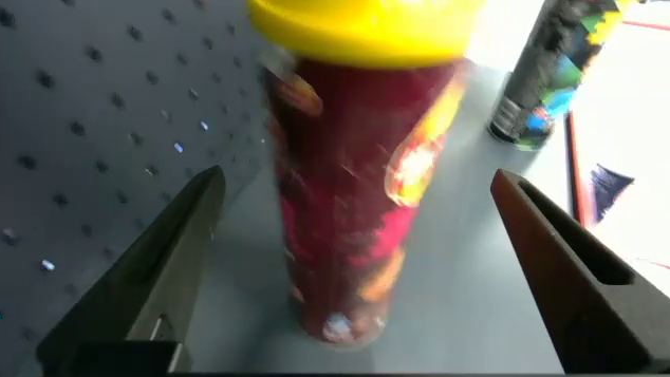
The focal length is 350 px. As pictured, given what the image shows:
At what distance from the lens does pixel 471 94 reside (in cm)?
44.7

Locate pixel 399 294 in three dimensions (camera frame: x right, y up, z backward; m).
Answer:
(0.047, -0.078, -0.251)

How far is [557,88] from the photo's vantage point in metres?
0.30

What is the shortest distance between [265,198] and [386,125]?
9.70 inches

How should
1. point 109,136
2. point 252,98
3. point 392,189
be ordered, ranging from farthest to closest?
point 252,98 > point 109,136 > point 392,189

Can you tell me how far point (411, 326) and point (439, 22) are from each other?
8.13 inches

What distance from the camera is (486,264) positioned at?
0.27m

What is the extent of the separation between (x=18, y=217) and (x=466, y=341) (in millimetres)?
259

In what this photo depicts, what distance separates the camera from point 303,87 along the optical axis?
0.09 m

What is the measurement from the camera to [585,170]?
1.150 feet

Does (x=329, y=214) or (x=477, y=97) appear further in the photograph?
(x=477, y=97)

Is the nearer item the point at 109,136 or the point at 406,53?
the point at 406,53

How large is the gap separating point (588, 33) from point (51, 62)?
1.155 feet

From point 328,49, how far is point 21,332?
8.27 inches

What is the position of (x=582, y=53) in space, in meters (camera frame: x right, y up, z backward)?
(0.201, 0.110, -0.280)

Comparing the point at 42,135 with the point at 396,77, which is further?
the point at 42,135

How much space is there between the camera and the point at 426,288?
0.25 metres

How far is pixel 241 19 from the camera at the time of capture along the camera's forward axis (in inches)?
10.52

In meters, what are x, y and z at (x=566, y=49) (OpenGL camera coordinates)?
(0.189, 0.113, -0.281)

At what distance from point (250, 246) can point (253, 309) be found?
0.184ft

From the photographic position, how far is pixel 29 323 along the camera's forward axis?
174mm

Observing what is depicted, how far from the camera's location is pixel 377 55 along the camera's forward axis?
7.6cm

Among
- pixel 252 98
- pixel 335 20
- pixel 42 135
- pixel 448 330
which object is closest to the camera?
pixel 335 20
